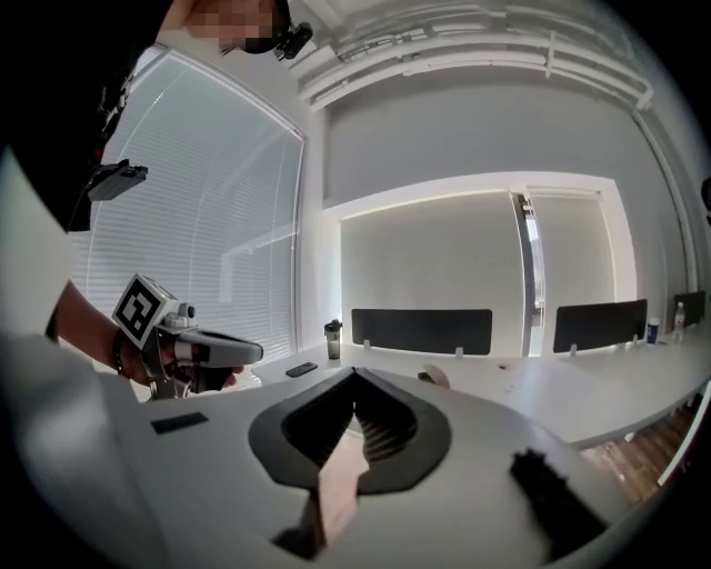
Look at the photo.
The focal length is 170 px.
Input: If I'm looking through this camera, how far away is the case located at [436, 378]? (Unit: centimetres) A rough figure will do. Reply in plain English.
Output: I'd estimate 50 cm.
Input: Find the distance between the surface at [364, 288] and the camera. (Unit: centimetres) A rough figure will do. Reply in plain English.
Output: That's 123 cm.
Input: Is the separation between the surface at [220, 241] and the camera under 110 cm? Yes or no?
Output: Yes.
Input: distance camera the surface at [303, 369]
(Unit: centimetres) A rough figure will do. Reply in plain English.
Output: Roughly 71 cm from the viewpoint.
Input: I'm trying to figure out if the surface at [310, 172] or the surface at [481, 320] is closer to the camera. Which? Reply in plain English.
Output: The surface at [481, 320] sits closer.
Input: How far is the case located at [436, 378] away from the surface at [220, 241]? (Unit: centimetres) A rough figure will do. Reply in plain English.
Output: Straight line: 105 cm.
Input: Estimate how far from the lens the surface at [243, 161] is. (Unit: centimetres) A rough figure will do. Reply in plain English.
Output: 70 cm or so.
